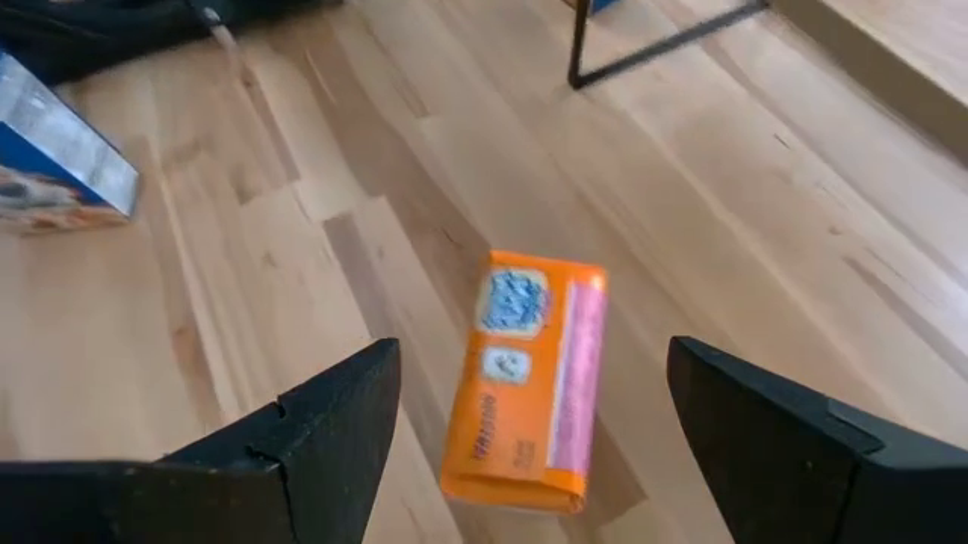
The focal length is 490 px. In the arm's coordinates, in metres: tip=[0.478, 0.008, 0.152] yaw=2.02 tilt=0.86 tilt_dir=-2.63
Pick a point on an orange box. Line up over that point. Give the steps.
Orange box: at (522, 416)
Spot straight below the gripper: (538, 391)
Error right in the picture ≈ -0.005 m
Error up in the picture ≈ -0.006 m
Picture right, in the arm's axes = (cos(yaw), sin(yaw)) = (cos(2.02), sin(2.02)) = (-0.434, 0.901)
Picture up, in the arm's axes = (-sin(yaw), cos(yaw)) = (-0.901, -0.434)
Move = error right × picture right + error up × picture up = -0.005 × (-0.434, 0.901) + (-0.006) × (-0.901, -0.434) = (0.008, -0.002) m
Goal = tip + move = (0.478, 0.008) + (0.008, -0.002) = (0.486, 0.006) m
Length of the move = √(0.008² + (-0.002)²) = 0.008 m
Lined up already (within 0.02 m)? 0.008 < 0.02, so yes
